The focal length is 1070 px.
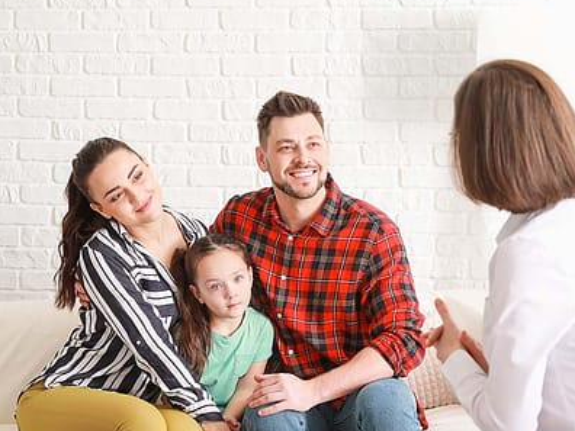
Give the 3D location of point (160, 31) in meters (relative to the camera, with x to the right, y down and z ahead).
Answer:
(-0.49, -0.71, 4.14)

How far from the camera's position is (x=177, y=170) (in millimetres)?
4154

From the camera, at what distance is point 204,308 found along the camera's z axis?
9.36 ft

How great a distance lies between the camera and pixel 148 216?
2810mm

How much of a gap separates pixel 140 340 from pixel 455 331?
3.40 feet

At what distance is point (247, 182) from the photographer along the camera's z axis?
413 cm

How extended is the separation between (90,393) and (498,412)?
134cm

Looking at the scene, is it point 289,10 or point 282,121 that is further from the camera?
point 289,10

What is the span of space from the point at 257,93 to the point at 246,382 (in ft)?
5.14

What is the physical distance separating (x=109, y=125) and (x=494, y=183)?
2.66 m

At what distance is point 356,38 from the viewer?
4.01 metres

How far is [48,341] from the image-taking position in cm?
330

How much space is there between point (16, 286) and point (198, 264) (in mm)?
1717

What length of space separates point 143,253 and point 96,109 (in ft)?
4.95

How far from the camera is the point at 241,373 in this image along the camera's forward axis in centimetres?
283

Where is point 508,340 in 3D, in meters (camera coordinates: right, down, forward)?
(0.35, 0.20, 1.67)

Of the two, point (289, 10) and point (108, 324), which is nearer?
point (108, 324)

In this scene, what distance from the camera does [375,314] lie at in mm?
2764

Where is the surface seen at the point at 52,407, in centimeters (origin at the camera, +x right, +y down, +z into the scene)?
(-60, 49, 275)

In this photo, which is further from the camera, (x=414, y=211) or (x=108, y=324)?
(x=414, y=211)

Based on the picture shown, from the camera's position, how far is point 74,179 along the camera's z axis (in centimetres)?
288
